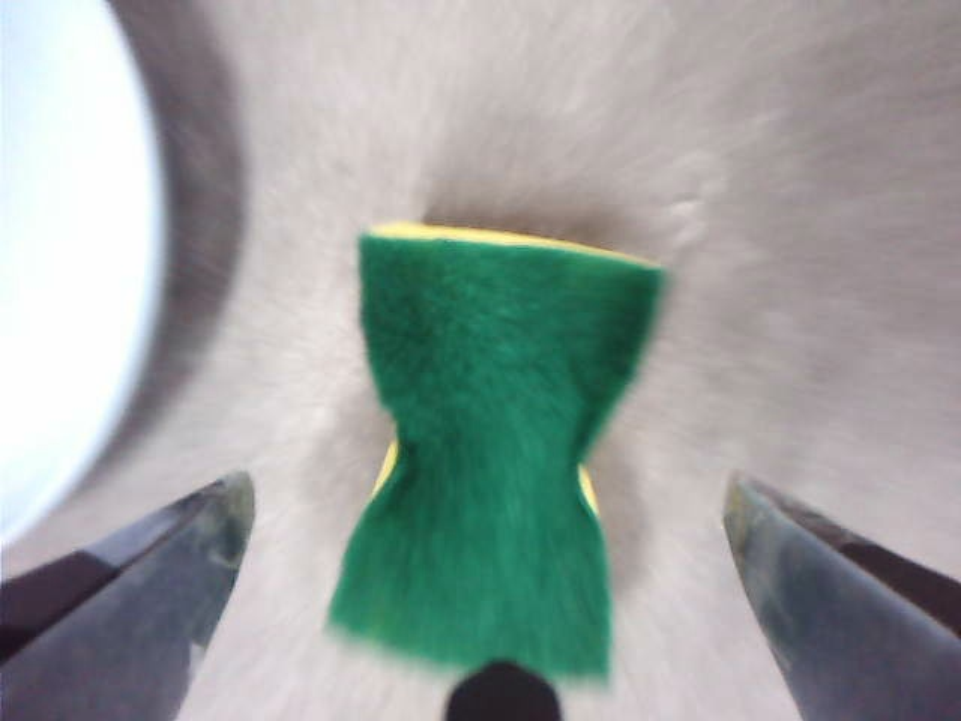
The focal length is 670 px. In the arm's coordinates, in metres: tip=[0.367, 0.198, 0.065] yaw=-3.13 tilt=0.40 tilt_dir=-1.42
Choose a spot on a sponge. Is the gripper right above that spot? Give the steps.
Sponge: pixel (490, 449)
Spot straight below the gripper: (495, 477)
Offset right in the picture ~ -0.001 m
Offset up in the picture ~ 0.007 m
Picture right, in the arm's axes = (cos(yaw), sin(yaw)) = (cos(-3.13), sin(-3.13)) = (-1.000, -0.012)
Picture up, in the arm's axes = (-sin(yaw), cos(yaw)) = (0.012, -1.000)
Move = offset right * picture right + offset up * picture up = -0.001 * (-1.000, -0.012) + 0.007 * (0.012, -1.000) = (0.001, -0.007) m
New position = tip + move = (0.367, 0.198) + (0.001, -0.007) = (0.368, 0.191) m
Length of the move = sqrt(0.001**2 + (-0.007)**2) = 0.007 m
Lined up (within 0.02 m)? 0.007 < 0.02, so yes
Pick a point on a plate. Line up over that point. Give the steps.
Plate: pixel (60, 271)
Spot straight below the gripper: (495, 477)
Offset right in the picture ~ -0.114 m
Offset up in the picture ~ 0.049 m
Picture right, in the arm's axes = (cos(yaw), sin(yaw)) = (cos(-3.13), sin(-3.13)) = (-1.000, -0.012)
Picture up, in the arm's axes = (-sin(yaw), cos(yaw)) = (0.012, -1.000)
Move = offset right * picture right + offset up * picture up = -0.114 * (-1.000, -0.012) + 0.049 * (0.012, -1.000) = (0.115, -0.048) m
New position = tip + move = (0.367, 0.198) + (0.115, -0.048) = (0.482, 0.150) m
Length of the move = sqrt(0.115**2 + (-0.048)**2) = 0.125 m
Lined up before the move (within 0.02 m)? 0.125 >= 0.02, so no
